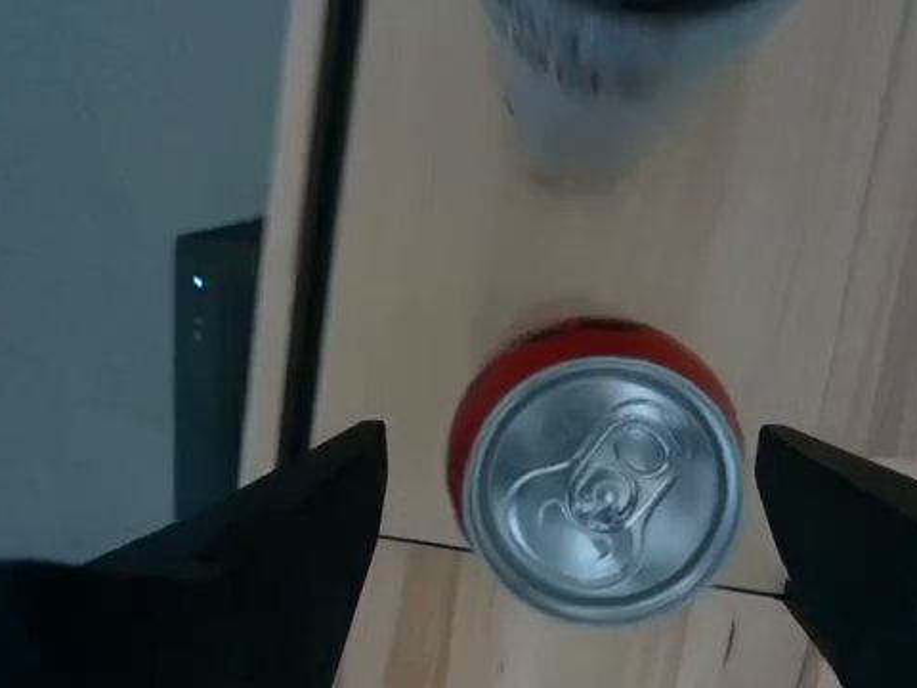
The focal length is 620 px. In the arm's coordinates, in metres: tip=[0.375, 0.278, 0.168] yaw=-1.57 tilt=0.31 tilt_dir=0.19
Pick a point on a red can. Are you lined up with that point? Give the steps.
Red can: at (608, 486)
Spot straight below the gripper: (590, 457)
Gap right in the image ≈ 0.003 m
Gap up in the image ≈ -0.005 m
Image right, in the arm's axes = (cos(yaw), sin(yaw)) = (cos(-1.57), sin(-1.57)) = (0.001, -1.000)
Image up, in the arm's axes = (-sin(yaw), cos(yaw)) = (1.000, 0.001)
Move = gap right × image right + gap up × image up = 0.003 × (0.001, -1.000) + (-0.005) × (1.000, 0.001) = (-0.005, -0.003) m
Goal = tip + move = (0.375, 0.278) + (-0.005, -0.003) = (0.370, 0.275) m
Distance to move = √((-0.005)² + (-0.003)²) = 0.006 m
Lined up (within 0.02 m)? 0.006 < 0.02, so yes
